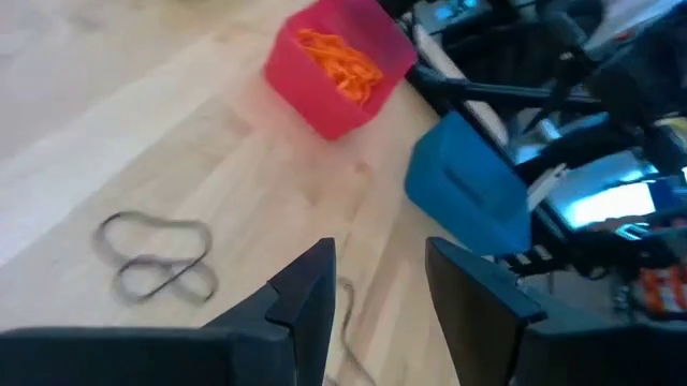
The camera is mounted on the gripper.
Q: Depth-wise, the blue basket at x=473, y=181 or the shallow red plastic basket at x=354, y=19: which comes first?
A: shallow red plastic basket
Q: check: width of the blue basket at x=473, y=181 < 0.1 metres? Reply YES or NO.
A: NO
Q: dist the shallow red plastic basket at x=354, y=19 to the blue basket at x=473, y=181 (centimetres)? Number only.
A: 29.4
